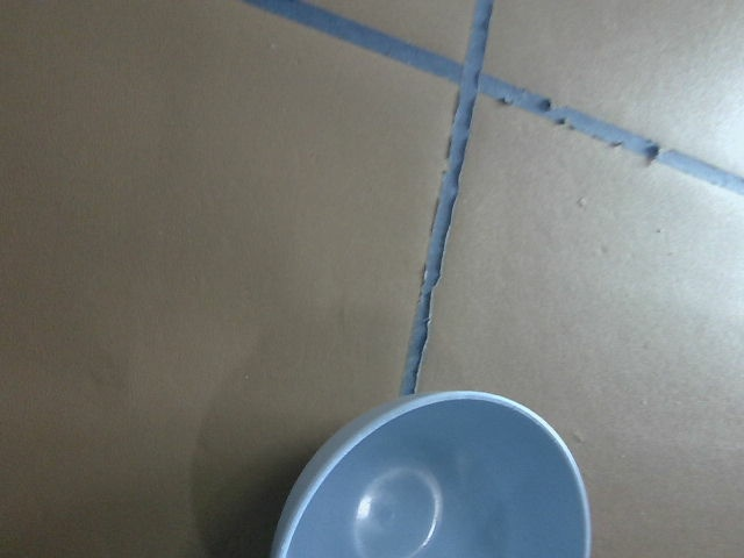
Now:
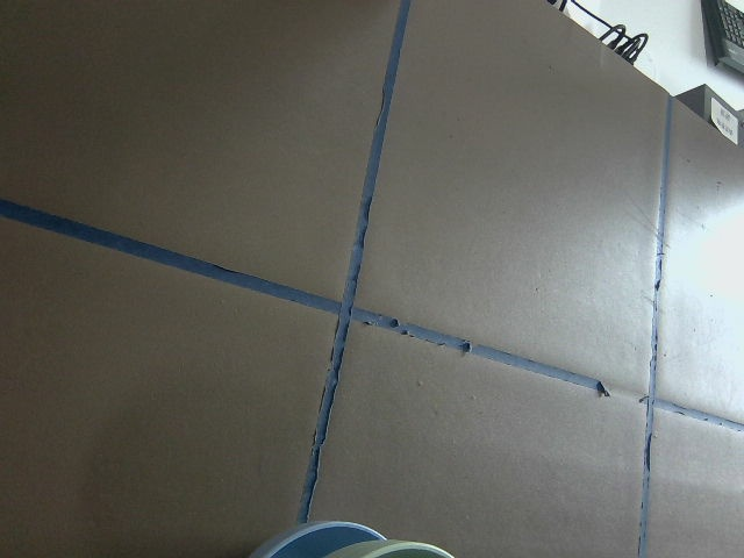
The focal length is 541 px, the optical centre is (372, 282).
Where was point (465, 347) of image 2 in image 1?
[651, 151]
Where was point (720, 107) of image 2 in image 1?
out of view
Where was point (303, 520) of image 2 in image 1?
[409, 394]
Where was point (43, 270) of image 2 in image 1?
out of view
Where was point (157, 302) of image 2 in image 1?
[163, 39]
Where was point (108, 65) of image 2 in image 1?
out of view
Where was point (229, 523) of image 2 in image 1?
[298, 393]
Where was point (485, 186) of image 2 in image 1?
out of view
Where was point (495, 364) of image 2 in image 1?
[695, 182]
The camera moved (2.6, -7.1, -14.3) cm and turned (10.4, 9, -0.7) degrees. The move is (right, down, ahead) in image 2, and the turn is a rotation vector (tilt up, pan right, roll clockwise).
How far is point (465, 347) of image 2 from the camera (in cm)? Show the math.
Match in image 1: (651, 151)
Lens distortion: small
With the camera's turn undone = (651, 151) rotated by (-10.4, -9, 0.7) degrees = (546, 259)
Disparity in y = 259 - 347 = -88 px
Pixels from centre = 259 - 282 = -23 px
Depth = (focal length * move down - pixels from centre * move ahead) / disparity = (541 * (-7.1) - (-23) * (-14.3)) / (-88) = (-3841.1 - 328.9) / (-88) = -4170 / (-88) = 47.4 cm
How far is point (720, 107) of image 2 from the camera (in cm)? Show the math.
Match in image 1: out of view, so can't triangulate
Depth by eye ≈ 82.4 cm
